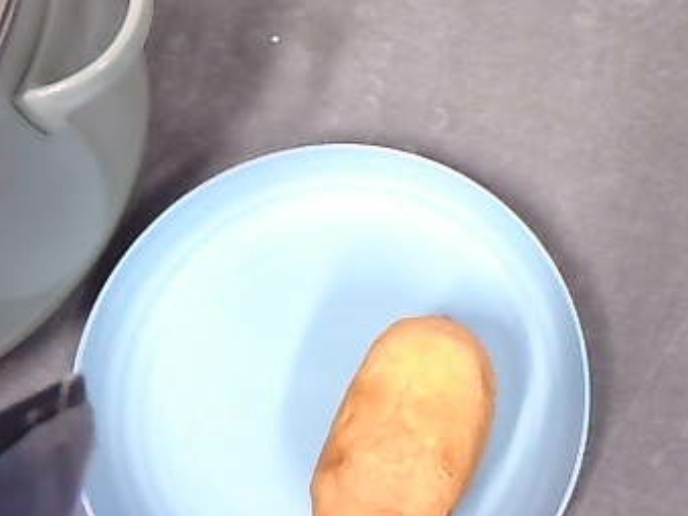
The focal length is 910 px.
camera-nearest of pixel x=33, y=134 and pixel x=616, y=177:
pixel x=33, y=134
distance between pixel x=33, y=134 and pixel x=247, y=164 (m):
0.098
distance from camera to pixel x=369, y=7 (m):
0.435
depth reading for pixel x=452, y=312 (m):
0.378
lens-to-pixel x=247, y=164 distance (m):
0.387
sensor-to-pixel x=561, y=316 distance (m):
0.357
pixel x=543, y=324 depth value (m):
0.365
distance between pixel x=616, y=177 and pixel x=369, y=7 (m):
0.144
